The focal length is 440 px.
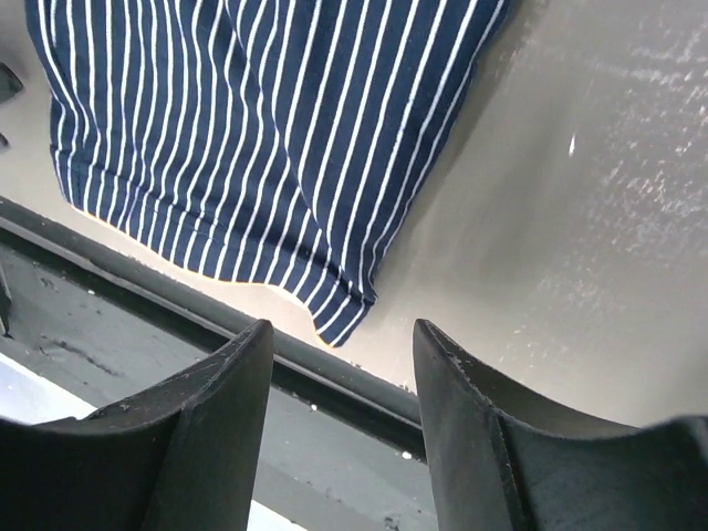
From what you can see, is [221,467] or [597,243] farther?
[597,243]

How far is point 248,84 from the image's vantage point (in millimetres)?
149

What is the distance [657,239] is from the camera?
0.128 metres

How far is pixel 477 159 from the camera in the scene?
13.6 cm

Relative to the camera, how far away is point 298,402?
231 millimetres

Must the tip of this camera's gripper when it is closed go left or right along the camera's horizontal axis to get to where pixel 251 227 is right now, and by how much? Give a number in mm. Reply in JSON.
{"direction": "left", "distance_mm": 37}

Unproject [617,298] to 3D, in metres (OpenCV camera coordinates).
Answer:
(0.086, 0.009, 0.141)

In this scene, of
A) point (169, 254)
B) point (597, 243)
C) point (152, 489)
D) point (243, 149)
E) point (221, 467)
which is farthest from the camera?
point (169, 254)

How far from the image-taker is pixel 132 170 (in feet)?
0.602

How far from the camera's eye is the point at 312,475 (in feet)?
0.844

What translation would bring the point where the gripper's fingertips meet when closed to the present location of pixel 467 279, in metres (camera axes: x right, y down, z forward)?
(0.045, -0.016, 0.009)

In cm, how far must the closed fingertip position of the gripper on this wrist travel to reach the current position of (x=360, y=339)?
4.7

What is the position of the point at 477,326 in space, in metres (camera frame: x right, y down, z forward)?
(0.048, 0.022, 0.167)

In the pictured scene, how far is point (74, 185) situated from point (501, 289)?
187 mm

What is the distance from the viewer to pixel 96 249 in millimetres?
258

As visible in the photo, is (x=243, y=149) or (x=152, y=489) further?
(x=243, y=149)

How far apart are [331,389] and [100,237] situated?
0.478ft

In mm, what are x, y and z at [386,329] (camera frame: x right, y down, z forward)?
(14, 25, 185)

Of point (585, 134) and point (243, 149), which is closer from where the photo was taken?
point (585, 134)

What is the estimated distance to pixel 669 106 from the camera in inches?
4.38

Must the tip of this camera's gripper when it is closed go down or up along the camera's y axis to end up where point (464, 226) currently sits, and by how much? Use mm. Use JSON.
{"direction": "up", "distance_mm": 35}

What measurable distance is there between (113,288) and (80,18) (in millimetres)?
154

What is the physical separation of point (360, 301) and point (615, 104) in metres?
0.102

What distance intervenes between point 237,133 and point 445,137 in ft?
0.252

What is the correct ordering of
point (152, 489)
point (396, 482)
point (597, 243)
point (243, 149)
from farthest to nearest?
point (396, 482)
point (243, 149)
point (597, 243)
point (152, 489)

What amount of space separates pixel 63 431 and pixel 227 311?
0.196m

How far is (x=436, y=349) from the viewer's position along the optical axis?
114 mm
